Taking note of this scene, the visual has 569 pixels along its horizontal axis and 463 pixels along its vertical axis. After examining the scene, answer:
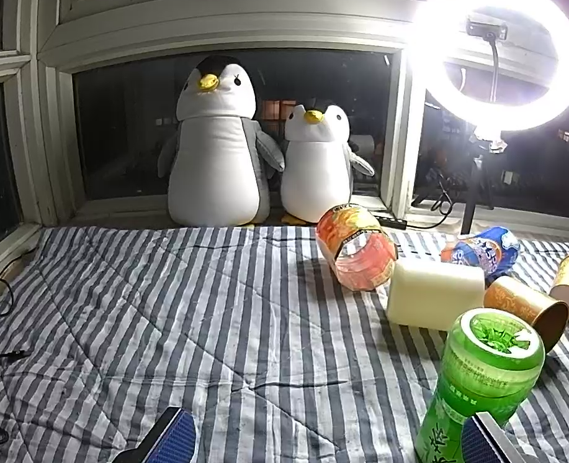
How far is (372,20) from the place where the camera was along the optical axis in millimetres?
572

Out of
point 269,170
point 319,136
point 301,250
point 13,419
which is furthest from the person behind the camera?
point 269,170

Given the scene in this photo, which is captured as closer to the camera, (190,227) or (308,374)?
(308,374)

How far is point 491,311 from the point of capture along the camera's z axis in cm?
22.4

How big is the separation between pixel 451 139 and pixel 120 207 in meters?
0.68

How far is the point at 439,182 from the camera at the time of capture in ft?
2.20

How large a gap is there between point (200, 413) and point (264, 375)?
0.234ft

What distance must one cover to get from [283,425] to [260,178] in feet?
1.46

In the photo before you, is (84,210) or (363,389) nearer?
(363,389)

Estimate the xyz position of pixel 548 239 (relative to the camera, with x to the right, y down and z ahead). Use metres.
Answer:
(0.539, -0.007, 0.655)

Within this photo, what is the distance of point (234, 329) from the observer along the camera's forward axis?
1.297ft

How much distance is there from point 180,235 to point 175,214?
6.3cm

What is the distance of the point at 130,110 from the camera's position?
0.72 meters

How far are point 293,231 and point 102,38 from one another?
52.4cm

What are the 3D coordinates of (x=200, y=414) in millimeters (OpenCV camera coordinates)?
(-74, 149, 288)

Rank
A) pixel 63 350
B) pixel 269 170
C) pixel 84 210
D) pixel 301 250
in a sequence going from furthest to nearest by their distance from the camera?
pixel 84 210, pixel 269 170, pixel 301 250, pixel 63 350

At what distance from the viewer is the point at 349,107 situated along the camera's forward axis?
69.6 centimetres

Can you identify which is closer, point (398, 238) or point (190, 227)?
point (398, 238)

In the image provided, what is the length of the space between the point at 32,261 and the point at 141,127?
1.113 ft

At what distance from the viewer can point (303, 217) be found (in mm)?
666

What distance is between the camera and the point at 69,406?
286mm

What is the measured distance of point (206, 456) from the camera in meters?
0.25

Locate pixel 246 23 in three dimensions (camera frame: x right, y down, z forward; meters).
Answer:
(-0.075, -0.362, 0.591)
